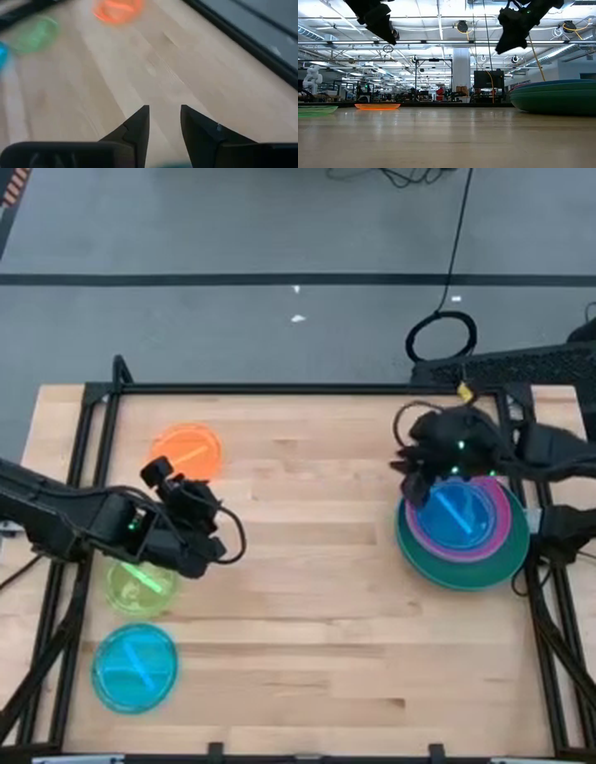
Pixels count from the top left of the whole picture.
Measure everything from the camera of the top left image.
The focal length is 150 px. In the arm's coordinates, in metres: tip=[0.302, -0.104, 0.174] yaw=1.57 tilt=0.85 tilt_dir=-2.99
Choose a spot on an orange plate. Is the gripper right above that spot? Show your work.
Orange plate: pixel (117, 10)
Going straight down, the gripper lands at: (172, 142)
Gap right in the picture ~ -0.142 m
Gap up in the picture ~ 0.378 m
Picture right, in the arm's axes = (cos(yaw), sin(yaw)) = (cos(1.57), sin(1.57)) = (0.001, 1.000)
Picture up, in the arm's axes = (-sin(yaw), cos(yaw)) = (-1.000, 0.001)
Move = gap right * picture right + gap up * picture up = -0.142 * (0.001, 1.000) + 0.378 * (-1.000, 0.001) = (-0.378, -0.142) m
New position = tip + move = (0.302, -0.104) + (-0.378, -0.142) = (-0.076, -0.246) m
Length of the move = sqrt((-0.378)**2 + (-0.142)**2) = 0.404 m
Lined up (within 0.02 m)? 0.404 >= 0.02, so no
